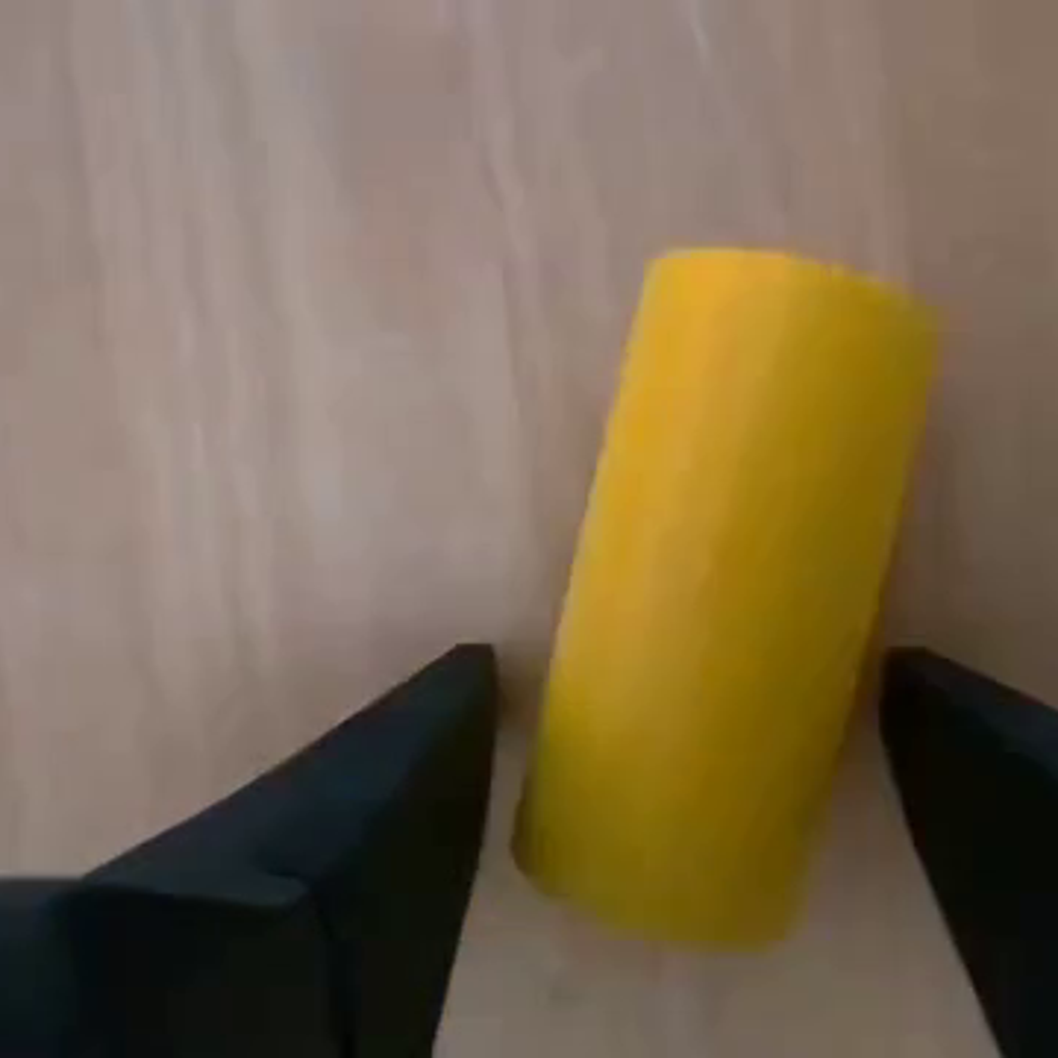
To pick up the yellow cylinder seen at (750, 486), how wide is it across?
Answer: My estimate is 2.7 cm.
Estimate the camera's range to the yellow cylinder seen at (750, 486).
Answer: I'd estimate 7.9 cm.
